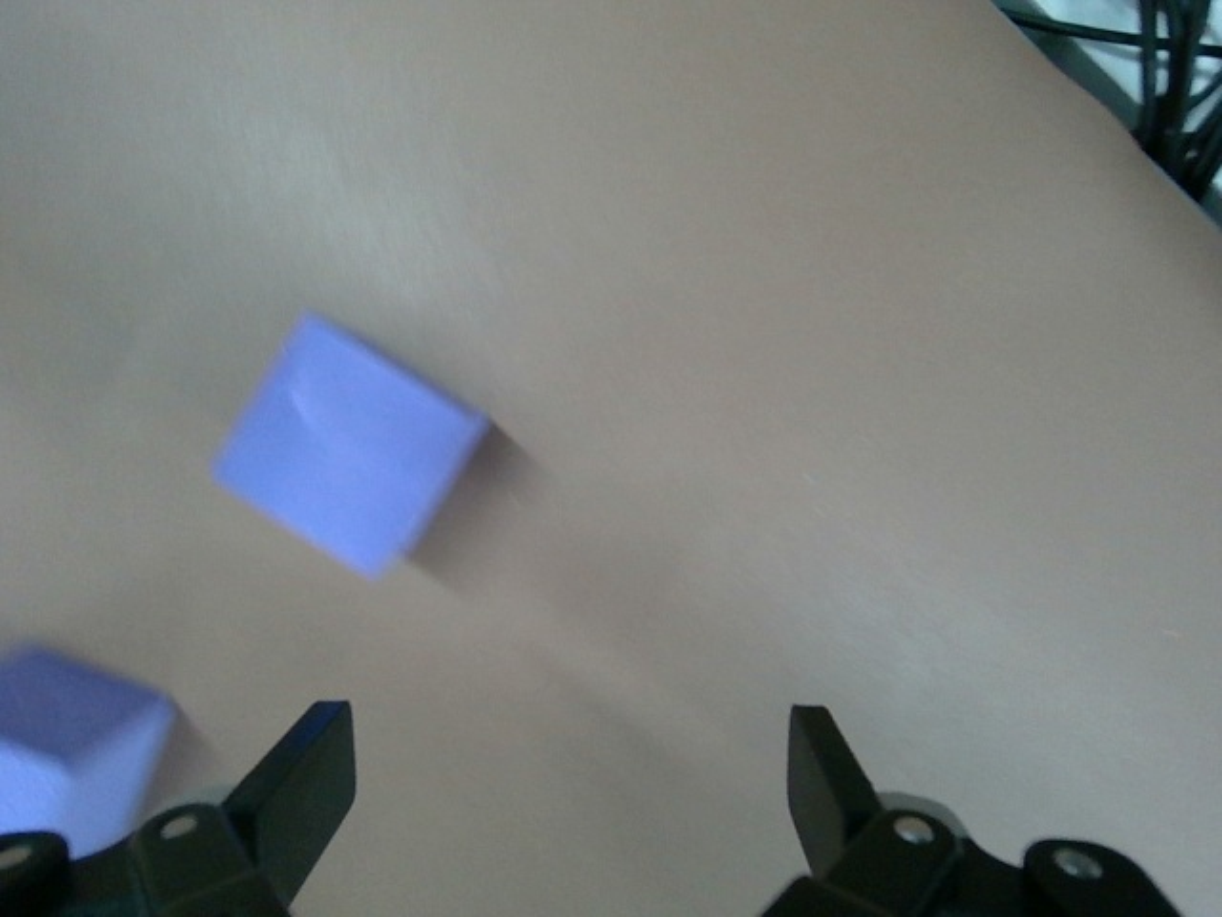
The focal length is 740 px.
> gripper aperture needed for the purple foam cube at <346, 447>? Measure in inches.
2.5 inches.
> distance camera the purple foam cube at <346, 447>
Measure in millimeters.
228 millimeters.
